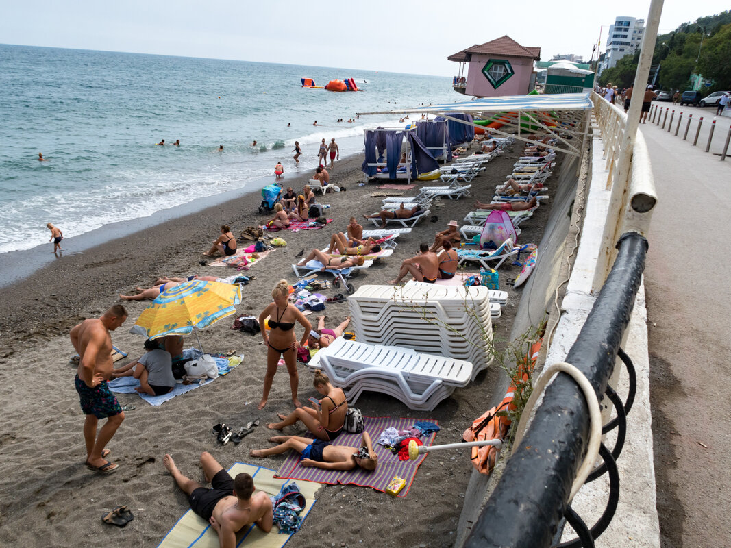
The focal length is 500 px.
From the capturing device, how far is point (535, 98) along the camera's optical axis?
12747 mm

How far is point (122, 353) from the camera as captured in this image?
6980 millimetres

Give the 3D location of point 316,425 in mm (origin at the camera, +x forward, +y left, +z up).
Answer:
(4816, 480, -1473)

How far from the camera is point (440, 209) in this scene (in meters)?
13.2

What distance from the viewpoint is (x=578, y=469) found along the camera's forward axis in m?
0.64

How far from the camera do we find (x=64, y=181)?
20.1 meters

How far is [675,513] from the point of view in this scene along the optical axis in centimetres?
227

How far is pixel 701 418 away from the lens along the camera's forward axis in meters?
2.95

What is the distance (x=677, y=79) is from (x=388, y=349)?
5560 cm

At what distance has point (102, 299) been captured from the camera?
371 inches

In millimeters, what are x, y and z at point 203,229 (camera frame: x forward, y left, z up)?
(14359, 4723, 1306)

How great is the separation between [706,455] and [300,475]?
3.07m

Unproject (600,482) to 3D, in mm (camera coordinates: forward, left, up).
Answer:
(1783, -835, -742)

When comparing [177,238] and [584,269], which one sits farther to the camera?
[177,238]

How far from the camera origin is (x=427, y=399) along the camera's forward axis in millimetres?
4997

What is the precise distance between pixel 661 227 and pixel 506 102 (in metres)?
6.64

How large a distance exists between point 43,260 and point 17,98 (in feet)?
139

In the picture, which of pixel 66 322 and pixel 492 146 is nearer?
pixel 66 322

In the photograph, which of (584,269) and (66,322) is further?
(66,322)

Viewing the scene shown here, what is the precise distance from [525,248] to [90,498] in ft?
24.7

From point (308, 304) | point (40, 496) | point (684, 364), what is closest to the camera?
point (684, 364)

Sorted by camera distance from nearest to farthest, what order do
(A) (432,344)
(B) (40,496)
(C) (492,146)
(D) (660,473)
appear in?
(D) (660,473)
(B) (40,496)
(A) (432,344)
(C) (492,146)

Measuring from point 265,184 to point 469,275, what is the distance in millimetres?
14867
